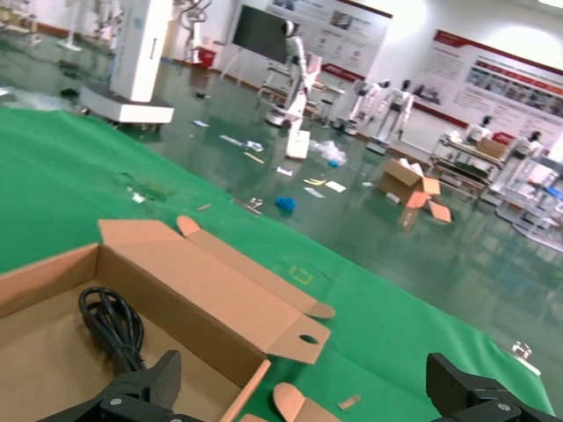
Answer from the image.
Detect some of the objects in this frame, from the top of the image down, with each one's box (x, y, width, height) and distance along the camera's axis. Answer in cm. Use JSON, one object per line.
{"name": "black display screen", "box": [232, 5, 55, 58], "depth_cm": 656.5}
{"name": "metal utility cart", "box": [256, 65, 89, 58], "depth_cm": 644.9}
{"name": "clear plastic bag", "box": [0, 86, 73, 26], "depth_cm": 256.5}
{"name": "metal utility cart", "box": [428, 135, 75, 65], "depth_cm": 579.5}
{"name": "clear plastic bag", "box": [309, 141, 38, 25], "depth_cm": 513.3}
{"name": "open cardboard box", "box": [377, 159, 64, 49], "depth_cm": 395.9}
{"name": "open cardboard box", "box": [0, 218, 333, 204], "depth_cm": 39.6}
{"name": "coiled black cable", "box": [78, 287, 68, 87], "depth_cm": 35.4}

